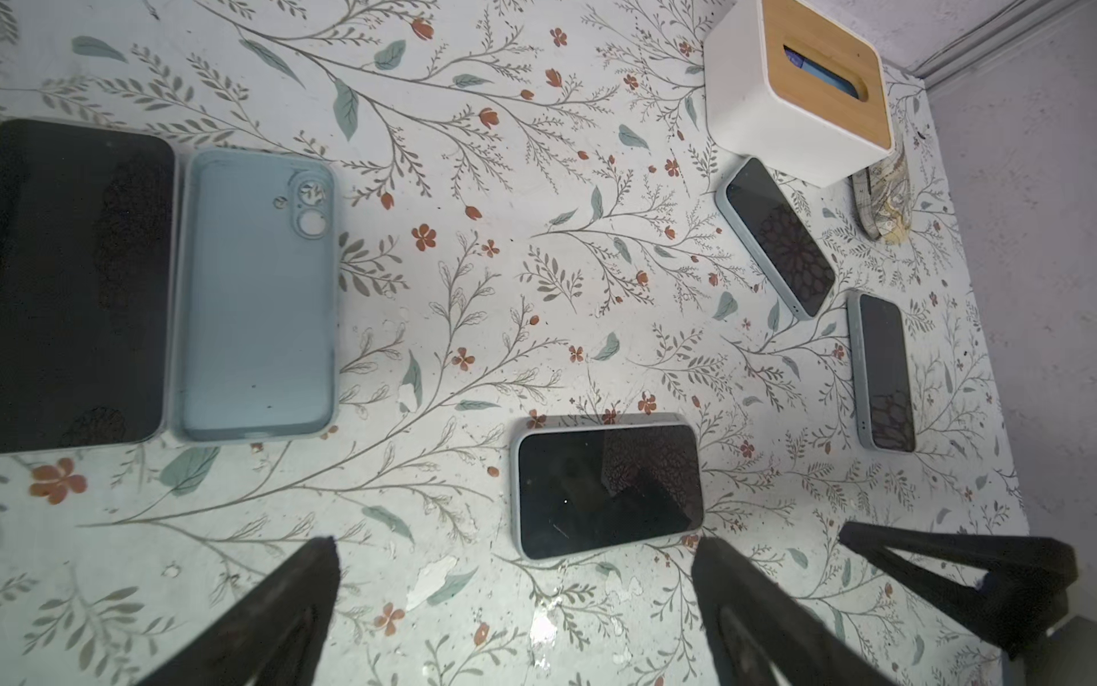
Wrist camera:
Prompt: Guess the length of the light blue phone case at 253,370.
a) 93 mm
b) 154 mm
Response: b)

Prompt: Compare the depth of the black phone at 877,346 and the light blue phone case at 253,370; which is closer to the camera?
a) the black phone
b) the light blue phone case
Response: b)

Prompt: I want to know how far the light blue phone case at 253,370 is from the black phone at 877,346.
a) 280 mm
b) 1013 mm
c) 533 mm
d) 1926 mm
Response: c)

